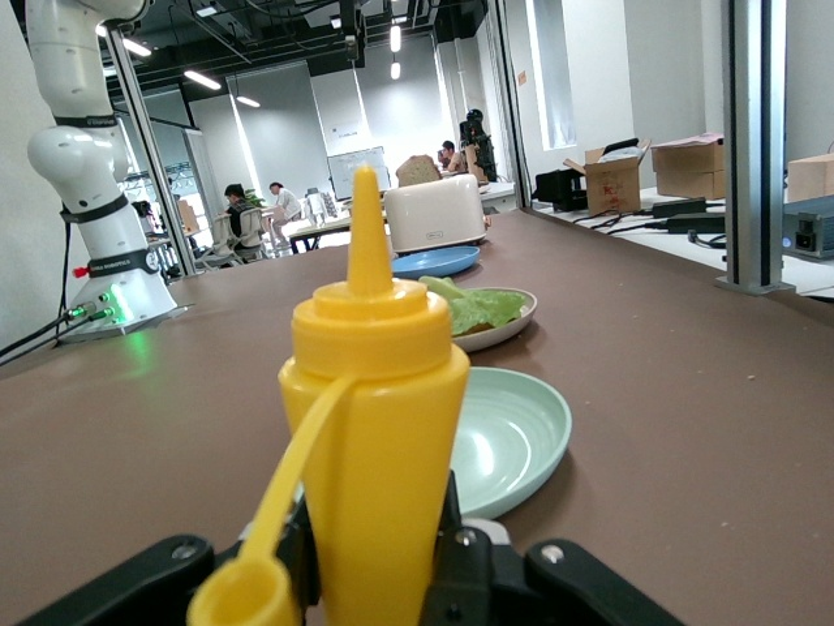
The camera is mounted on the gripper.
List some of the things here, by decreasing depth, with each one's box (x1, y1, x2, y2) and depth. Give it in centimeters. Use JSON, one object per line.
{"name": "cardboard box", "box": [564, 142, 650, 215], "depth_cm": 128.1}
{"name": "cardboard box", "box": [657, 170, 726, 200], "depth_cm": 122.6}
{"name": "cardboard box", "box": [652, 142, 725, 172], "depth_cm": 120.3}
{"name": "white toaster", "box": [384, 175, 486, 253], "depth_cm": 116.9}
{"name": "blue plate", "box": [392, 246, 480, 279], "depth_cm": 94.4}
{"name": "green lettuce leaf", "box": [420, 276, 525, 336], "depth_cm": 54.7}
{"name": "white plate", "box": [453, 288, 537, 352], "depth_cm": 52.4}
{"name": "light green plate", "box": [451, 368, 572, 519], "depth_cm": 35.7}

